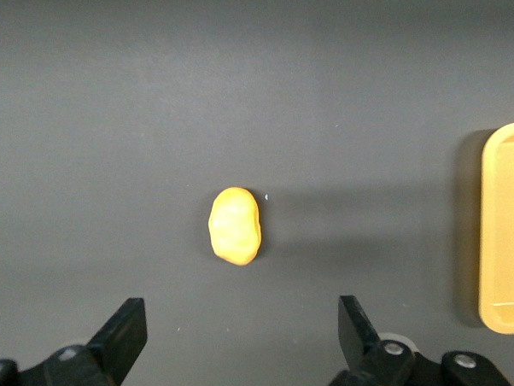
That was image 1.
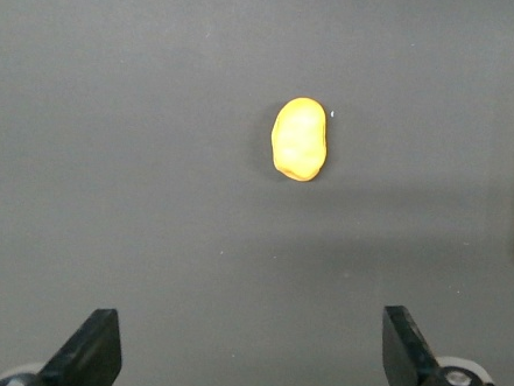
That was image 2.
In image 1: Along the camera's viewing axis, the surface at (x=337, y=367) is 0.458m out.
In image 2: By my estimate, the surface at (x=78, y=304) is 0.608m from the camera.
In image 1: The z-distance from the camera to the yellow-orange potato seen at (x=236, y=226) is 0.375m.
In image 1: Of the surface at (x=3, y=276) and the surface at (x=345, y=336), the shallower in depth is the surface at (x=345, y=336).
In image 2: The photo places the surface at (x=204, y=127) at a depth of 0.542m.
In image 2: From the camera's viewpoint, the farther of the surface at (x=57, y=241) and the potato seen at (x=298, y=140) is the surface at (x=57, y=241).
